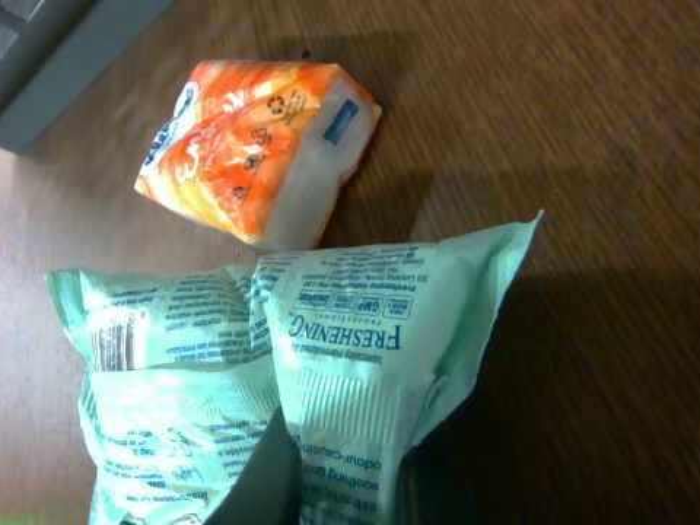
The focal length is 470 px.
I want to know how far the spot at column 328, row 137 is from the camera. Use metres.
Around 0.122 m.
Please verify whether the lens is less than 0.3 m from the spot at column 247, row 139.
Yes.
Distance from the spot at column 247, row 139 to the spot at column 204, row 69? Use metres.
Around 0.050 m.
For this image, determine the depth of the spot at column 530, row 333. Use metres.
Around 0.095 m.
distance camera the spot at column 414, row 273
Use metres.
Around 0.079 m.
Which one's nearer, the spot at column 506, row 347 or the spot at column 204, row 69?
The spot at column 506, row 347.
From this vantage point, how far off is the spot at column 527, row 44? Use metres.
Around 0.113 m.
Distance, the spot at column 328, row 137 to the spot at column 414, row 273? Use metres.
Around 0.057 m.
